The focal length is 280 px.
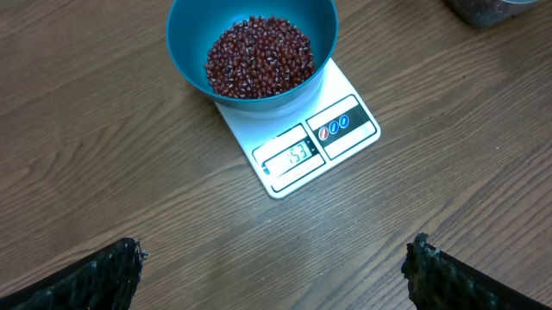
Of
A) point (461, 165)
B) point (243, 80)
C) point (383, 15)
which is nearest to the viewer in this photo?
point (243, 80)

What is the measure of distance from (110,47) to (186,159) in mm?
206

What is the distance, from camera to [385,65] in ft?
1.212

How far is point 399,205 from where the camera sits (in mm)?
321

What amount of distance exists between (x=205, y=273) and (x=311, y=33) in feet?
0.981

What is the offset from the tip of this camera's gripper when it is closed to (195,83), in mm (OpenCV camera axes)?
(-80, -106, 181)

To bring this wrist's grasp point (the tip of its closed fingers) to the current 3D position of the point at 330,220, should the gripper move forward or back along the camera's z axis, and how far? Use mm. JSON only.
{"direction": "forward", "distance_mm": 223}

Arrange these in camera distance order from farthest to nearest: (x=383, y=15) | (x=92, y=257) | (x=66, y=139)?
1. (x=383, y=15)
2. (x=66, y=139)
3. (x=92, y=257)

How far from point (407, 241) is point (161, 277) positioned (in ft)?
0.904

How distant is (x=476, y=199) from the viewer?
320mm

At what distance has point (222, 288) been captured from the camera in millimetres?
303

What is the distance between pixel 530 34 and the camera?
375mm

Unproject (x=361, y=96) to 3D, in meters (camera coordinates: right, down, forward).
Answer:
(0.108, -0.076, 0.358)

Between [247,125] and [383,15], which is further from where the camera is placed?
[383,15]

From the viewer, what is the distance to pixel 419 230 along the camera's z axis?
31.3 centimetres

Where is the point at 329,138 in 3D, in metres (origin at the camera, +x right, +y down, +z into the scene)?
(0.061, -0.021, 0.326)

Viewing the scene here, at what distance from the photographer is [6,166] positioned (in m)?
0.348

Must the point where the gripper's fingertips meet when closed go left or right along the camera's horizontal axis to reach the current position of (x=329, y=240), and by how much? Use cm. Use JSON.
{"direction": "right", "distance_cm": 5.9}

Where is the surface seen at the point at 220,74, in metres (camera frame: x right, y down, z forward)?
(-0.064, -0.092, 0.317)

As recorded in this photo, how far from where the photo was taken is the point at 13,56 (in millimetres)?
392

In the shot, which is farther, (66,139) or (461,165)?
(66,139)

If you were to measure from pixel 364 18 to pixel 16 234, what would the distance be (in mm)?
518

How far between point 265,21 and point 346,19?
0.127 metres

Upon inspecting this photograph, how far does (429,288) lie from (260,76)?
0.267 meters

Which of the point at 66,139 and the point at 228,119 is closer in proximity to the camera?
the point at 228,119

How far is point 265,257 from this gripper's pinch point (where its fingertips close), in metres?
0.229

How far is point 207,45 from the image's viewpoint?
0.327 meters
